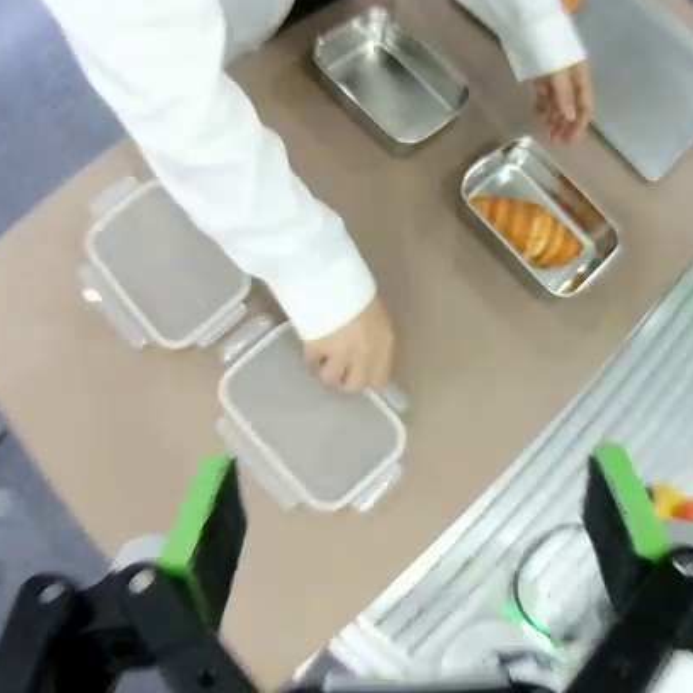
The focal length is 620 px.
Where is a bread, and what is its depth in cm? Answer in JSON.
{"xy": [544, 242], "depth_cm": 70.0}
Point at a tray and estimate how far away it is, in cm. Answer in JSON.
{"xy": [398, 89], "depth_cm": 76.8}
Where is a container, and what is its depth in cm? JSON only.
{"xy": [155, 276], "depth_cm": 64.8}
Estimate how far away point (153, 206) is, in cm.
66.8
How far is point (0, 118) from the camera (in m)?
1.569
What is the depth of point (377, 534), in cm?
61.7
